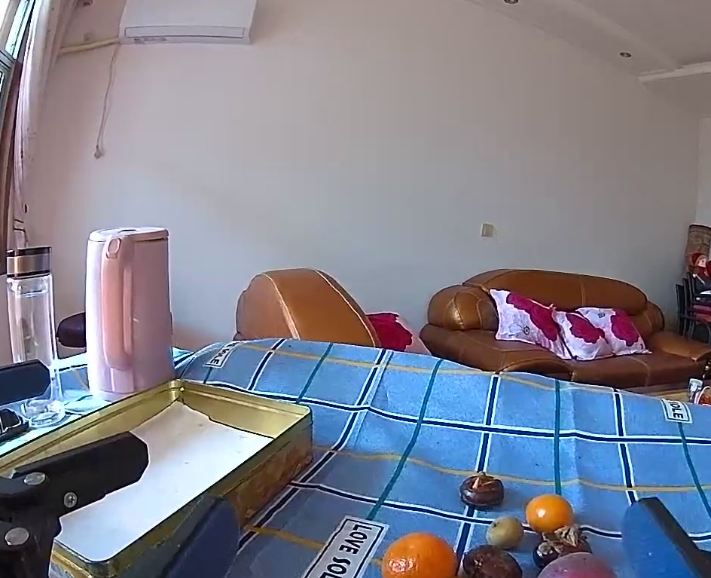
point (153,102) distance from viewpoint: 2.4m
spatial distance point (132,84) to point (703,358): 4.2m
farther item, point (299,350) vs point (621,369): point (621,369)
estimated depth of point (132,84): 2.3m
